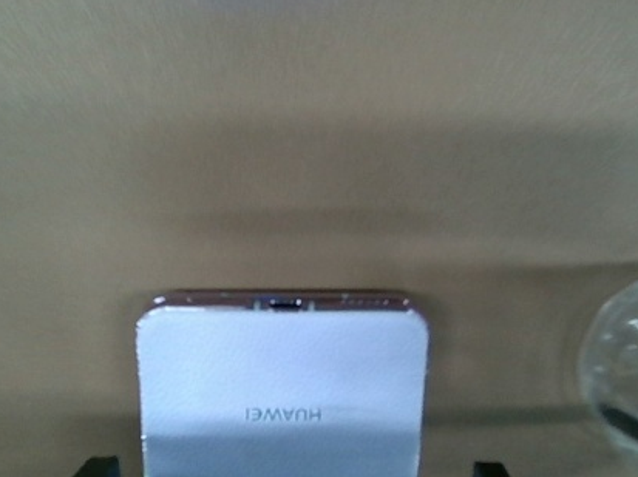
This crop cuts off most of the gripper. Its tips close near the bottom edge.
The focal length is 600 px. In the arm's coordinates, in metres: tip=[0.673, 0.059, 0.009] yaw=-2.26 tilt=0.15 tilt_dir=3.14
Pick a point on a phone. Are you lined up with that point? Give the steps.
Phone: at (280, 442)
Spot straight below the gripper: (302, 473)
Error right in the picture ≈ -0.007 m
Error up in the picture ≈ 0.010 m
Picture right, in the arm's axes = (cos(yaw), sin(yaw)) = (cos(-2.26), sin(-2.26)) = (-0.636, -0.772)
Picture up, in the arm's axes = (-sin(yaw), cos(yaw)) = (0.772, -0.636)
Move = error right × picture right + error up × picture up = -0.007 × (-0.636, -0.772) + 0.010 × (0.772, -0.636) = (0.012, -0.001) m
New position = tip + move = (0.673, 0.059) + (0.012, -0.001) = (0.685, 0.058) m
Length of the move = √(0.012² + (-0.001)²) = 0.012 m
Lined up (within 0.02 m)? 0.012 < 0.02, so yes
